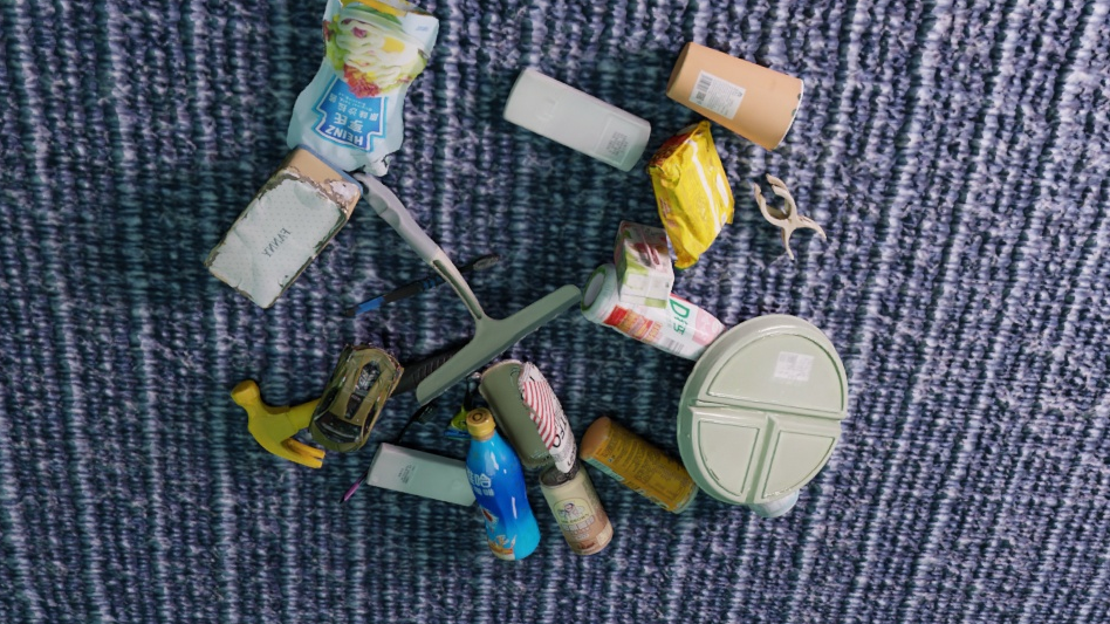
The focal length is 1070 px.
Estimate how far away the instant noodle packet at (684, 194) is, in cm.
111.6
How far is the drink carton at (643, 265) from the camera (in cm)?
113.0
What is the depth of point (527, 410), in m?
1.204
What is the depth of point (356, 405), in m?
1.175
